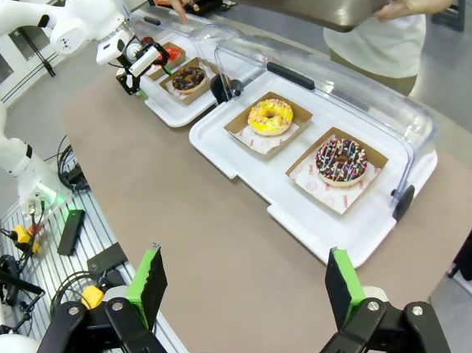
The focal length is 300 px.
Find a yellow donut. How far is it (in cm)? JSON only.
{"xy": [271, 116], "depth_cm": 62.5}
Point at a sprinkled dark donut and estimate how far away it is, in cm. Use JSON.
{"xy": [188, 77], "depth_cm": 78.8}
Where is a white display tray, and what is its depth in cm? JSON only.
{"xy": [357, 232], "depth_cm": 44.7}
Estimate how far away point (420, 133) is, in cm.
33.8
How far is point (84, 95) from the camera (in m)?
0.977
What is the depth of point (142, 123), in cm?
77.6
